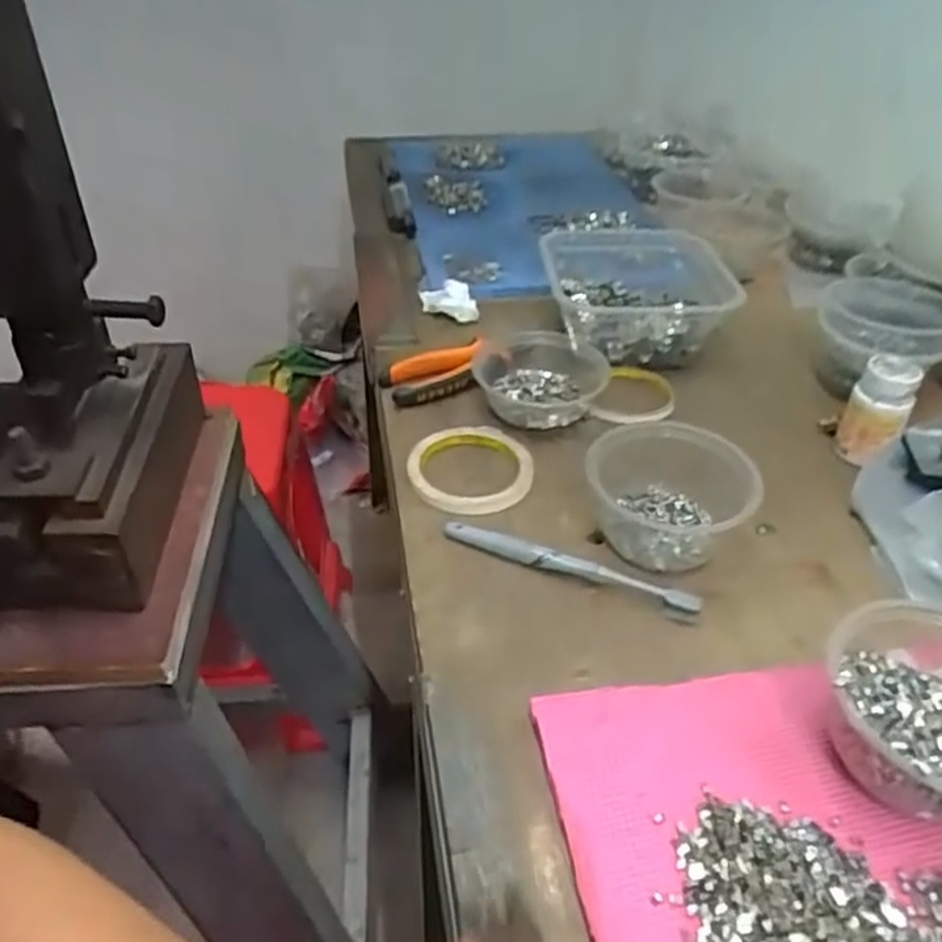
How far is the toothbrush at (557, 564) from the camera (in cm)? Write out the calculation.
Opposite edges: (443, 526), (701, 609)
Physical size across the line of sight ≈ 18.5 cm
Size in pixels = √((701 − 443)² + (609 − 526)²) = 271 px
Focal length ≈ 790 px
Depth = focal length × physical size ÷ size in pixels = 790 × 18.5 ÷ 271 = 53.9 cm
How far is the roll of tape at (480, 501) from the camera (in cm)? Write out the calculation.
Opposite edges: (405, 469), (534, 469)
Physical size across the line of sight ≈ 10.2 cm
Size in pixels = 534 − 405 = 129 px
Depth = focal length × physical size ÷ size in pixels = 790 × 10.2 ÷ 129 = 62.5 cm
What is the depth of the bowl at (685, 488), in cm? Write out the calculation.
Opposite edges: (589, 490), (764, 490)
Physical size across the line of sight ≈ 12.4 cm
Size in pixels = 764 − 589 = 175 px
Depth = focal length × physical size ÷ size in pixels = 790 × 12.4 ÷ 175 = 56.0 cm
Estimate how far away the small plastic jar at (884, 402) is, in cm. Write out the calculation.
Opposite edges: (901, 356), (855, 466)
Physical size across the line of sight ≈ 9.5 cm
Size in pixels = √((901 − 855)² + (466 − 356)²) = 119 px
Depth = focal length × physical size ÷ size in pixels = 790 × 9.5 ÷ 119 = 63.1 cm
